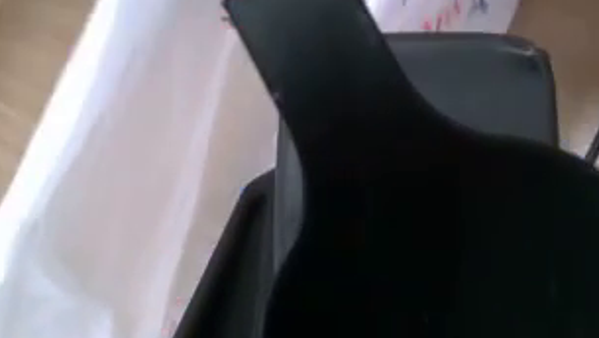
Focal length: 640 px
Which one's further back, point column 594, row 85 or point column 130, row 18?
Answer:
point column 130, row 18
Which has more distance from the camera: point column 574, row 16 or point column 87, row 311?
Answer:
point column 87, row 311
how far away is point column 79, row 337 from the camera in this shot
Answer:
358 mm
